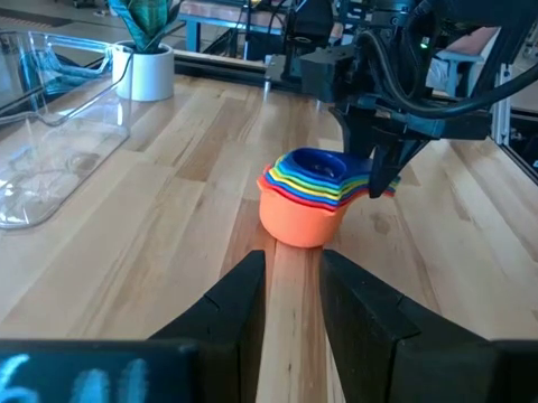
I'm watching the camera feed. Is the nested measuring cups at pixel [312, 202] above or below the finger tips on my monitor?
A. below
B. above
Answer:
B
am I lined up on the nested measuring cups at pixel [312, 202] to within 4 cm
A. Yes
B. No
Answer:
B
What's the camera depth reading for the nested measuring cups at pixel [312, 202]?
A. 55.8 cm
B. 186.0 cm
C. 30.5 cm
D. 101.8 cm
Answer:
C
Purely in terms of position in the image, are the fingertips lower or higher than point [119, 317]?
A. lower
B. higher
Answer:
B
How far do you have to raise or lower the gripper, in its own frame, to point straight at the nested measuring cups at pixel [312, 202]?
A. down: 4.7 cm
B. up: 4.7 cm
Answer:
A
